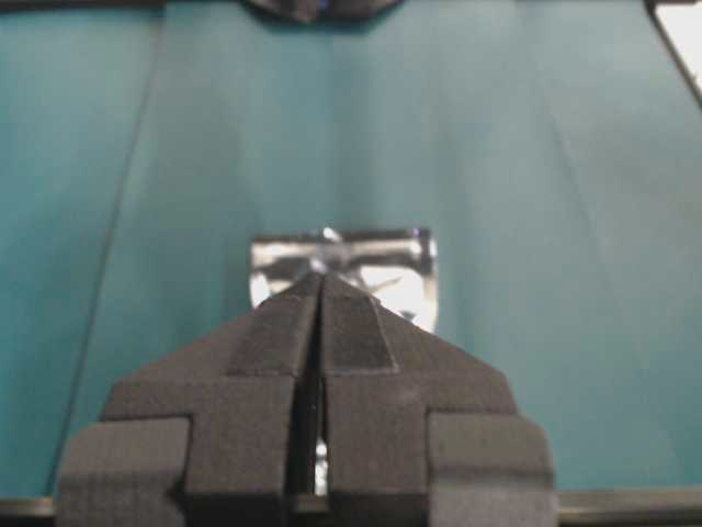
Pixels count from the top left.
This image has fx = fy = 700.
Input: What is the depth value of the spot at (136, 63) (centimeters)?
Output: Somewhere near 55.4cm.
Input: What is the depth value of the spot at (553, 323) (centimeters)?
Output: Somewhere near 40.5cm.
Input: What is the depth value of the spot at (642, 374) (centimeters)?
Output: Somewhere near 38.5cm.
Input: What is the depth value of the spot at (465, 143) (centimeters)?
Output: Somewhere near 49.4cm.
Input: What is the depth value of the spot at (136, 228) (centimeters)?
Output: Somewhere near 45.4cm.
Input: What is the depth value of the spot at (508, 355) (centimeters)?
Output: Somewhere near 39.0cm.
